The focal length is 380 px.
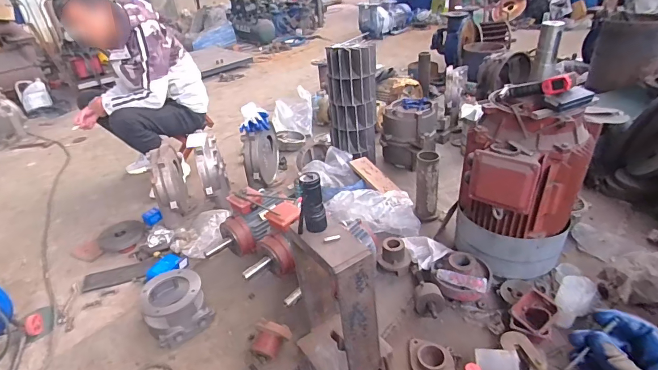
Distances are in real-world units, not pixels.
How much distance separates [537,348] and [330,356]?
56.9 centimetres

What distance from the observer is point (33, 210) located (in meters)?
1.973

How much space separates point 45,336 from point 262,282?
706mm

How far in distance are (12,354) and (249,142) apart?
3.519 ft

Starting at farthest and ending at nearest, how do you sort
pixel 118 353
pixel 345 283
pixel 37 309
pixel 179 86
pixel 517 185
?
pixel 179 86 → pixel 37 309 → pixel 118 353 → pixel 517 185 → pixel 345 283

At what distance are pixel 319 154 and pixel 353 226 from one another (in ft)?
2.252

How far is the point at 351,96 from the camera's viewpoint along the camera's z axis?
5.854 ft

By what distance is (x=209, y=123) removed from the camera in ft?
6.744

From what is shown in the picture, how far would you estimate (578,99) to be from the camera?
103.0 cm

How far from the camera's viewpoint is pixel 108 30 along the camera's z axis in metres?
1.607

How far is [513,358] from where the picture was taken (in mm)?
988

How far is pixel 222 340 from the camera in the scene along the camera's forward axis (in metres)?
1.190

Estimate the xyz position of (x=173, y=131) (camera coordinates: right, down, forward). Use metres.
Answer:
(-0.744, -0.256, 1.838)

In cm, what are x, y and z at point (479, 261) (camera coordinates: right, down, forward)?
(48.7, 24.8, 124.4)

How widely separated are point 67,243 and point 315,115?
1.509 metres

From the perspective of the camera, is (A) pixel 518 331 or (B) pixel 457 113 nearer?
(A) pixel 518 331

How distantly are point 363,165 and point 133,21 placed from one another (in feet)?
3.853

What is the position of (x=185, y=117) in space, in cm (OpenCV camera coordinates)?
(-70.4, -33.2, 188.5)

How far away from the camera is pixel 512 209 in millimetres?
1078

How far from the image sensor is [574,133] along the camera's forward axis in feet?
3.446

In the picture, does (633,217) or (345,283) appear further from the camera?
(633,217)

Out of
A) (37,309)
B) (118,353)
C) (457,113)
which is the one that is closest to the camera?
(118,353)

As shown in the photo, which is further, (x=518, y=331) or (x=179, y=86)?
(x=179, y=86)
